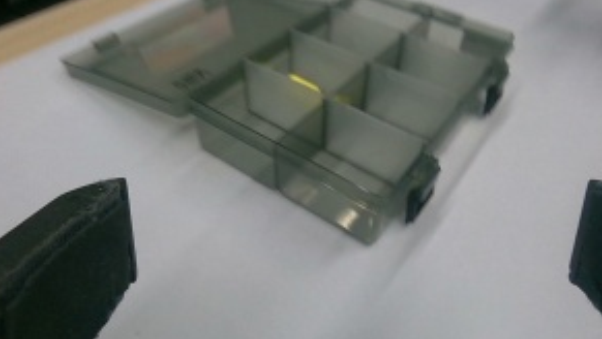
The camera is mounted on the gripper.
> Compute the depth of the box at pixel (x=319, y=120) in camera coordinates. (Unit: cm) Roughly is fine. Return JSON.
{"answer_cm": 27}
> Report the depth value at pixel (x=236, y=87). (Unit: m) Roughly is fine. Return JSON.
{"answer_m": 0.29}
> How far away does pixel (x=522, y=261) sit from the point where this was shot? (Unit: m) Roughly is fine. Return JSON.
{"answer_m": 0.24}
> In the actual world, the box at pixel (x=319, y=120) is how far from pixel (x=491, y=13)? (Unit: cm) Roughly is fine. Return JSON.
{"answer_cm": 27}
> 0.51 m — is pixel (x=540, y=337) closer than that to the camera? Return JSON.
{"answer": true}
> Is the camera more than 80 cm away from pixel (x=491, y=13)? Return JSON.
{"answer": false}
